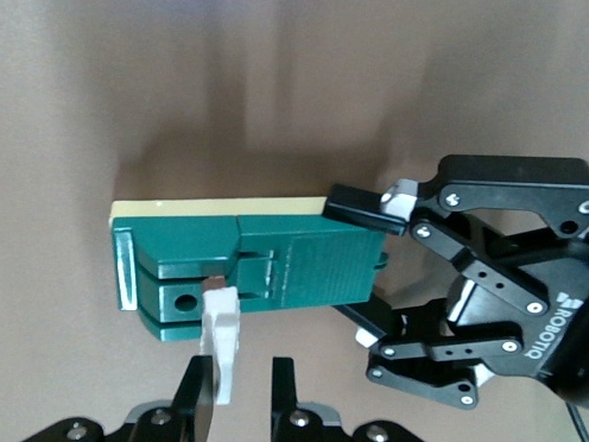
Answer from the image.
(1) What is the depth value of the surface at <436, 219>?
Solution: I'd say 196 millimeters.
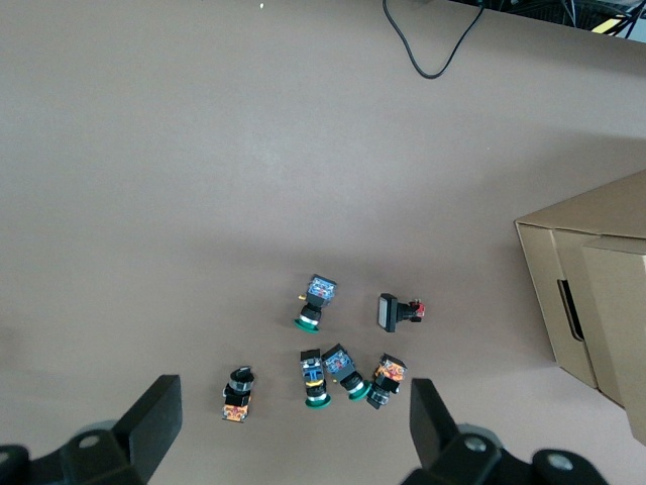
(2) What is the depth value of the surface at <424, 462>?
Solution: I'd say 126 millimeters.
